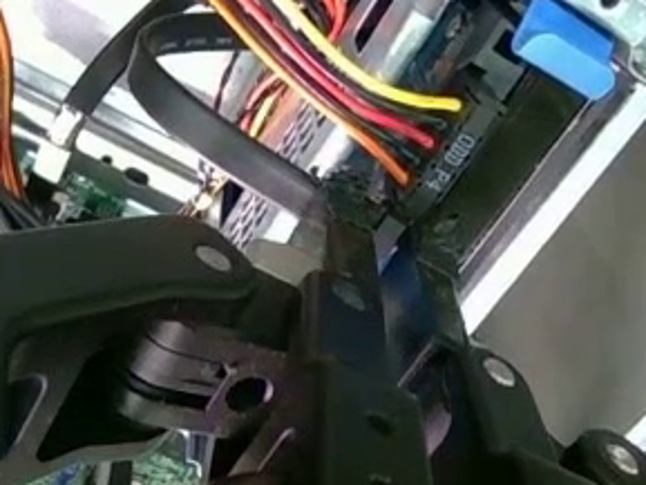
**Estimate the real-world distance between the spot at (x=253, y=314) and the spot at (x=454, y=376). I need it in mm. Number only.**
29

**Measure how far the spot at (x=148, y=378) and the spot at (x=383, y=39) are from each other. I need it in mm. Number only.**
84

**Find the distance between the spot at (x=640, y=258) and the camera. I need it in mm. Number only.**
230

